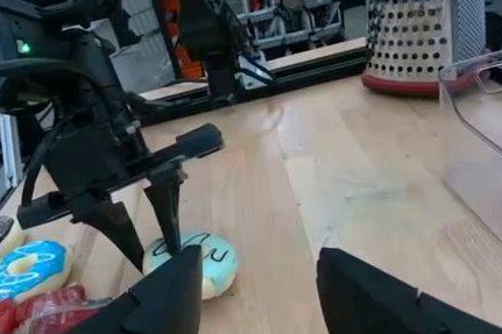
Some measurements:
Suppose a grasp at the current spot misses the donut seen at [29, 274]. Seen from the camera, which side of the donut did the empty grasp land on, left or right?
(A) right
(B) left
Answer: (A) right
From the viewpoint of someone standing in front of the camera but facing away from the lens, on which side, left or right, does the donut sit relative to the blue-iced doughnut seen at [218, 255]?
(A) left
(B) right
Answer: (A) left
